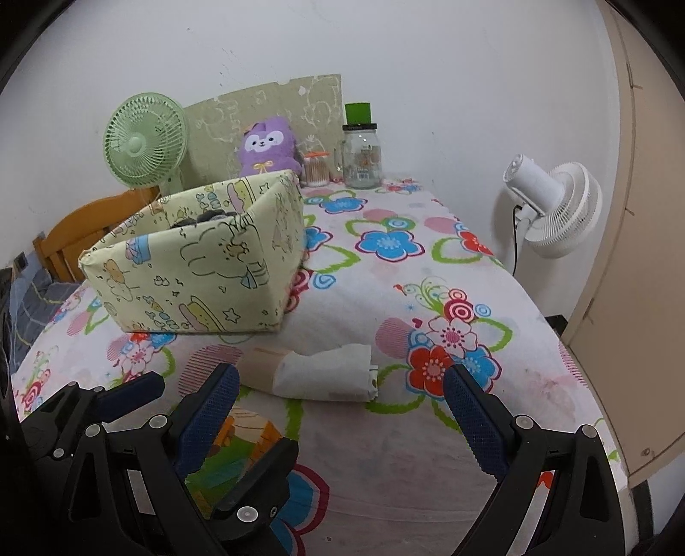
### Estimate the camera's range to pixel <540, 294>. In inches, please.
35.3

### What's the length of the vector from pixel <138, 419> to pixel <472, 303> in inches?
11.5

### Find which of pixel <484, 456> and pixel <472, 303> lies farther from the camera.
pixel <472, 303>

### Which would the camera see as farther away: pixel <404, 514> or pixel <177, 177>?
pixel <177, 177>

